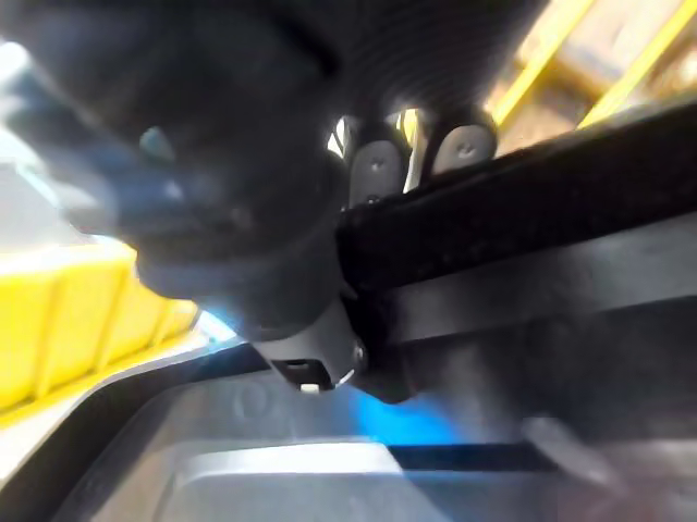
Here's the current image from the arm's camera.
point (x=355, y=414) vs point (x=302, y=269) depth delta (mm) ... 57
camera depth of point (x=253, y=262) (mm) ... 62
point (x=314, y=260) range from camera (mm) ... 68
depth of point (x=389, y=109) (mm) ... 75
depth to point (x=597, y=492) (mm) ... 90
